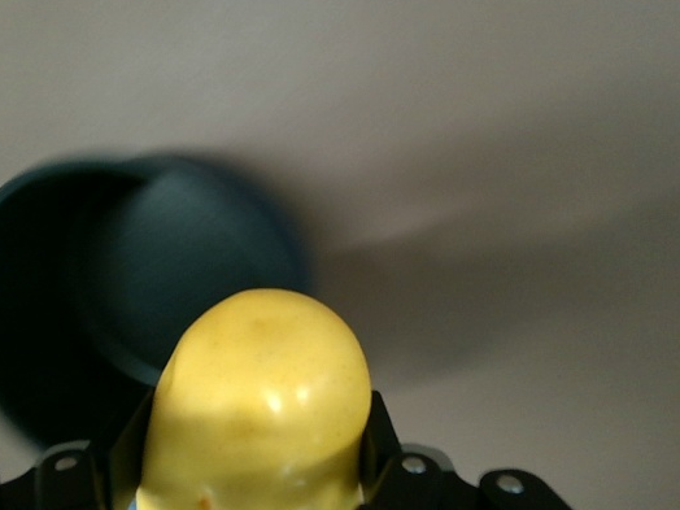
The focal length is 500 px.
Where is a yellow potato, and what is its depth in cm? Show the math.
Position in the image: (256, 432)
Edges: (151, 415), (369, 415)
Apparent size = 369 - 151 = 218 px
Physical size ≈ 6.5 cm
Depth = focal length * physical size / apparent size = 500 * 6.5 / 218 = 14.9 cm
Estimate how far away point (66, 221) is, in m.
0.290
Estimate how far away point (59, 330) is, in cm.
29.7
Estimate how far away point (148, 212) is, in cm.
29.2
